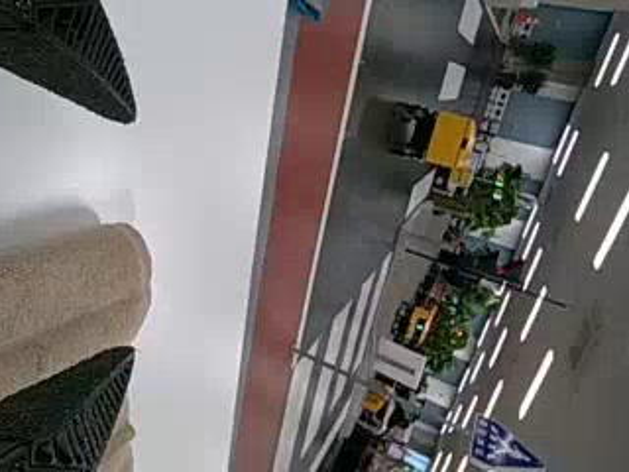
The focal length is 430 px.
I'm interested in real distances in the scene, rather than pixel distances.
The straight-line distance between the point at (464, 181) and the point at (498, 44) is 5.29 metres.
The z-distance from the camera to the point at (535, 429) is 5.83 metres.
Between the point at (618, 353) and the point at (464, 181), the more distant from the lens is the point at (464, 181).
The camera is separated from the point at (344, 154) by 3.35 metres.
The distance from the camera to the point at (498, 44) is 11.47 metres.
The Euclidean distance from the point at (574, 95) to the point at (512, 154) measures 2.51 metres.
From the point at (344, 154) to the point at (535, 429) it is 4.97 metres.
